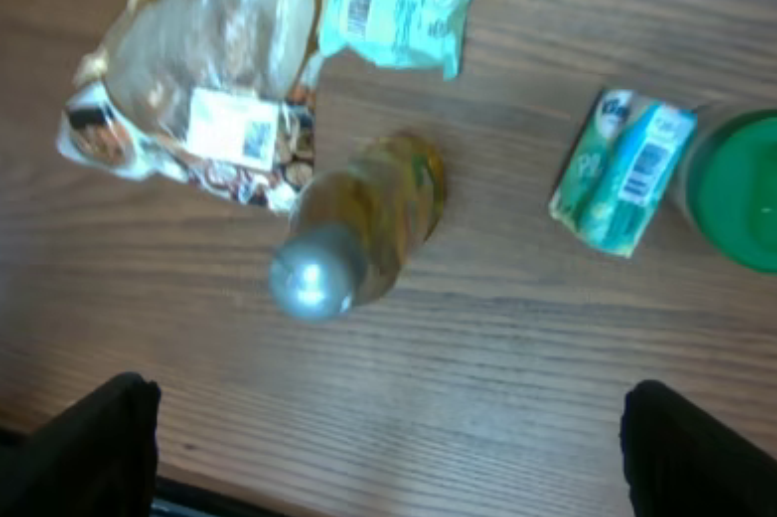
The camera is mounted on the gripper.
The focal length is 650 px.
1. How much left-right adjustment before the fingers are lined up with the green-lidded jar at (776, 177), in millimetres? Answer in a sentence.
The sideways correction needed to align the end effector with the green-lidded jar at (776, 177) is 146 mm right.
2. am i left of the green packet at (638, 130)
yep
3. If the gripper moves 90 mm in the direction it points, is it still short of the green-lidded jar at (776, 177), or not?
yep
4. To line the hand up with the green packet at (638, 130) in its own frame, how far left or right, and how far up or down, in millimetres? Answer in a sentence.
The in-plane displacement from the gripper axis to the green packet at (638, 130) amounts to 105 mm right and 33 mm down.
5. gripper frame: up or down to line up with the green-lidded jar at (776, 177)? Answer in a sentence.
In the gripper frame, pointing straight at the green-lidded jar at (776, 177) requires the gripper to move down.
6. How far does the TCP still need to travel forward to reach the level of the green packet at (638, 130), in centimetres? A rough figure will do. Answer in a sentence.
Only counting the approach direction, the green packet at (638, 130) is forward of the fingertip plane by 21 cm.
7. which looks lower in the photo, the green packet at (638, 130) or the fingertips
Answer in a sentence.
The fingertips are lower in the photo.
